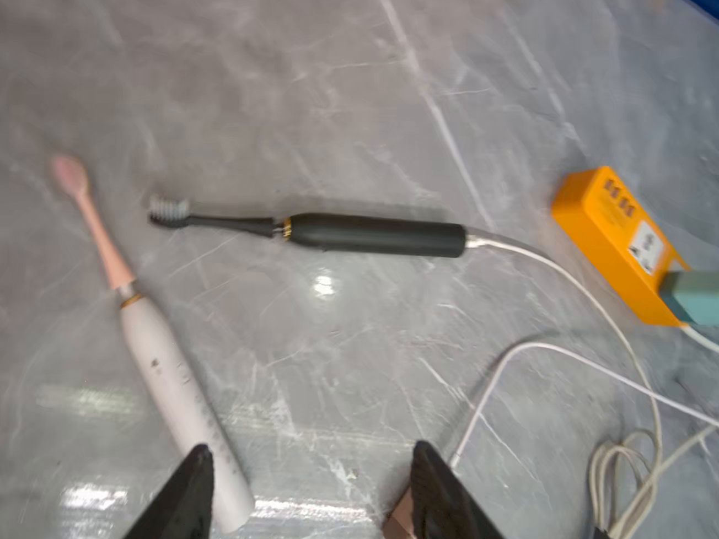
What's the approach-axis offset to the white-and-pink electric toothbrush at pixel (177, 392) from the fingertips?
Looks like 9 centimetres.

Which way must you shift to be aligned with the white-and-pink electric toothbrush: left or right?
Left, judging by the image.

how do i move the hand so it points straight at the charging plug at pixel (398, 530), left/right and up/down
Shift 6 centimetres right and 18 centimetres down.

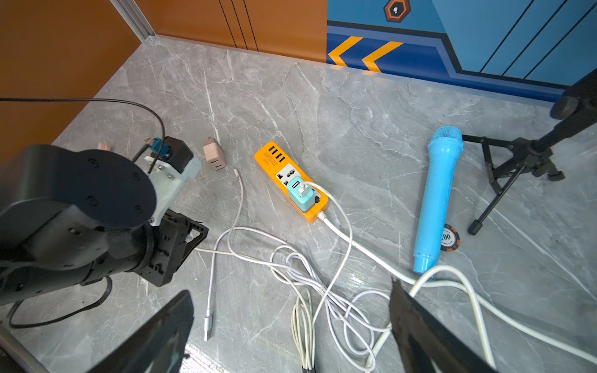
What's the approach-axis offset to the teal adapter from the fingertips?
Looks like 20 centimetres.

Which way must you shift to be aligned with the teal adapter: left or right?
Right, judging by the image.

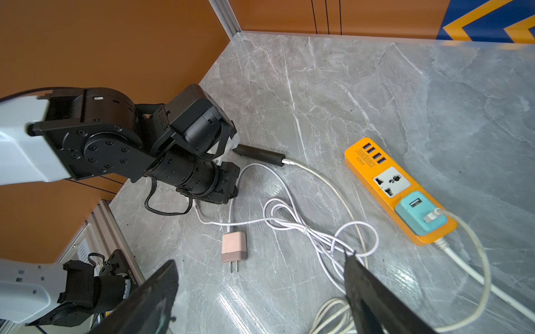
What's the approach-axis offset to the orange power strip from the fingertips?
Looks like 20 centimetres.

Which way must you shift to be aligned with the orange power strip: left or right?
Right, judging by the image.

